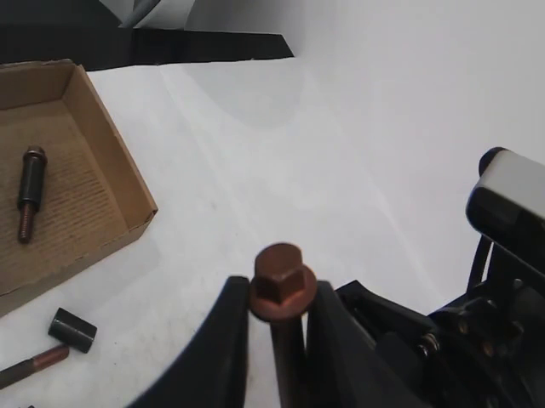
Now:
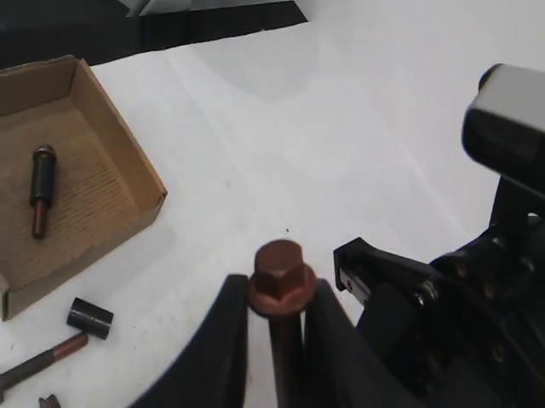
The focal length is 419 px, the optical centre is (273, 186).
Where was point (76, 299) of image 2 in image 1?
[59, 309]
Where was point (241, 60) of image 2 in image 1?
[230, 85]
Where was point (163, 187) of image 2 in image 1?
[153, 203]
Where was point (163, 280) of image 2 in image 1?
[146, 296]
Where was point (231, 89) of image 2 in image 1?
[219, 111]
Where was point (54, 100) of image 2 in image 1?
[47, 103]
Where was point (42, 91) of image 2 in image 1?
[37, 92]
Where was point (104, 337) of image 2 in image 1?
[85, 351]
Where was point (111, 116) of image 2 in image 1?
[109, 125]
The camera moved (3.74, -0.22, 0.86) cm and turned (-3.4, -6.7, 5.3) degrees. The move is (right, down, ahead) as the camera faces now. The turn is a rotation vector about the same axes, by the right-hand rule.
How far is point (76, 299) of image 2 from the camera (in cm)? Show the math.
Same point in image 1: (59, 309)
Lens distortion: small
With the camera's turn undone = (59, 309) rotated by (3.4, 6.7, -5.3) degrees = (130, 293)
Shift in x = 130 - 76 = 54 px
Pixels from centre = 130 - 273 = -143 px
Depth = (focal length * move right - pixels from centre * move ahead) / shift = (419 * 3.74 - (-143) * 0.86) / 54 = (1567.06 - (-122.98)) / 54 = 1690.04 / 54 = 31.3 cm
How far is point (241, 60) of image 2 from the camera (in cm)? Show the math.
Same point in image 1: (230, 85)
Lens distortion: small
With the camera's turn undone = (230, 85) rotated by (3.4, 6.7, -5.3) degrees = (268, 61)
Shift in x = 268 - 241 = 27 px
Pixels from centre = 268 - 273 = -5 px
Depth = (focal length * move right - pixels from centre * move ahead) / shift = (419 * 3.74 - (-5) * 0.86) / 27 = (1567.06 - (-4.3)) / 27 = 1571.36 / 27 = 58.2 cm
